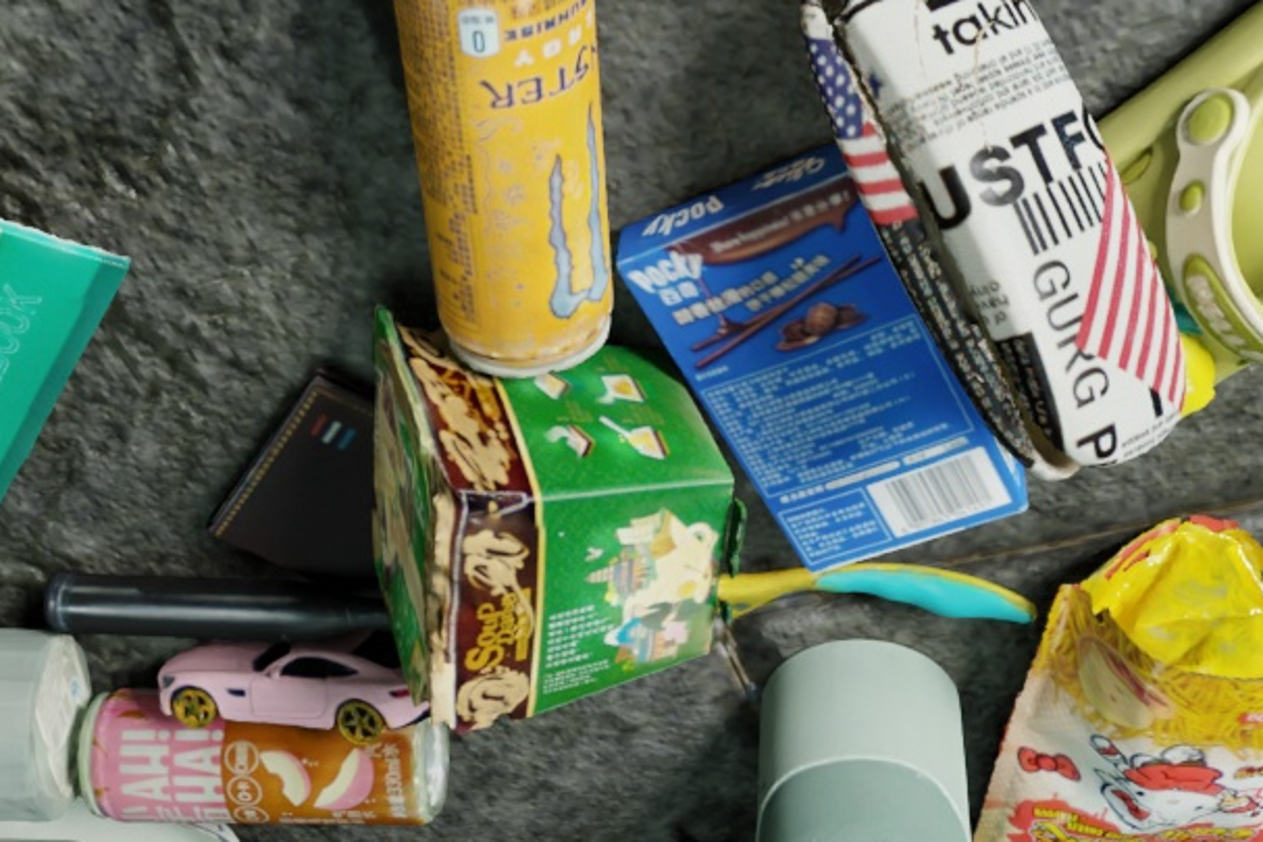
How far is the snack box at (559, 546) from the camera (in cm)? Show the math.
Opposite edges: (438, 338), (438, 722)
Physical size parallel to the image plane ≈ 13.2 cm
Size in pixels = 722 - 338 = 384 px
Focal length ≈ 1910 px
Distance from the camera = focal length * physical size / size in pixels = 1910 * 13.2 / 384 = 65.7 cm
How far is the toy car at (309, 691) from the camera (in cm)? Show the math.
Opposite edges: (157, 679), (428, 704)
Physical size parallel to the image plane ≈ 10.9 cm
Size in pixels = sqrt((428 - 157)^2 + (704 - 679)^2) = 272 px
Distance from the camera = focal length * physical size / size in pixels = 1910 * 10.9 / 272 = 76.5 cm
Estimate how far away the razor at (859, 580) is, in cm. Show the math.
Opposite edges: (717, 592), (1027, 598)
Physical size parallel to the image plane ≈ 11.8 cm
Size in pixels = sqrt((1027 - 717)^2 + (598 - 592)^2) = 310 px
Distance from the camera = focal length * physical size / size in pixels = 1910 * 11.8 / 310 = 72.7 cm
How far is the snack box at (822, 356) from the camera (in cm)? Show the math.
Opposite edges: (721, 187), (928, 541)
Physical size parallel to the image plane ≈ 14.0 cm
Size in pixels = sqrt((928 - 721)^2 + (541 - 187)^2) = 410 px
Distance from the camera = focal length * physical size / size in pixels = 1910 * 14.0 / 410 = 65.2 cm
